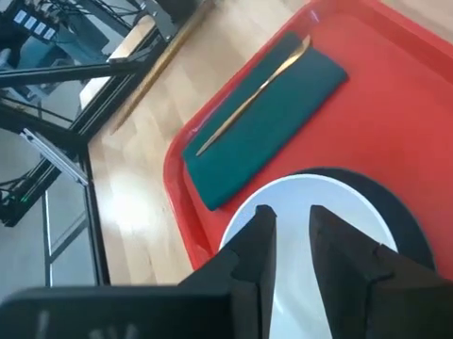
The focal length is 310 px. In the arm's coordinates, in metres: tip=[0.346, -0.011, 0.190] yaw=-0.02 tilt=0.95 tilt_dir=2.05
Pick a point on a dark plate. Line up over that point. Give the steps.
Dark plate: at (407, 234)
Spot straight below the gripper: (409, 271)
Gap right in the image ~ 0.007 m
Gap up in the image ~ 0.027 m
Image right, in the arm's axes = (cos(yaw), sin(yaw)) = (cos(-0.02), sin(-0.02)) = (1.000, -0.020)
Image up, in the arm's axes = (-sin(yaw), cos(yaw)) = (0.020, 1.000)
Move = gap right * image right + gap up * image up = 0.007 * (1.000, -0.020) + 0.027 * (0.020, 1.000) = (0.008, 0.027) m
Goal = tip + move = (0.346, -0.011) + (0.008, 0.027) = (0.354, 0.016) m
Distance to move = sqrt(0.008**2 + 0.027**2) = 0.028 m
Lined up to begin with (within 0.02 m)? 0.028 >= 0.02, so no
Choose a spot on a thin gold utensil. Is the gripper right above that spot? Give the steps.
Thin gold utensil: at (302, 47)
Spot straight below the gripper: (409, 271)
Gap right in the image ~ -0.075 m
Gap up in the image ~ 0.283 m
Image right, in the arm's axes = (cos(yaw), sin(yaw)) = (cos(-0.02), sin(-0.02)) = (1.000, -0.020)
Image up, in the arm's axes = (-sin(yaw), cos(yaw)) = (0.020, 1.000)
Move = gap right * image right + gap up * image up = -0.075 * (1.000, -0.020) + 0.283 * (0.020, 1.000) = (-0.069, 0.284) m
Goal = tip + move = (0.346, -0.011) + (-0.069, 0.284) = (0.277, 0.273) m
Distance to move = sqrt((-0.069)**2 + 0.284**2) = 0.292 m
Lined up (within 0.02 m)? 0.292 >= 0.02, so no
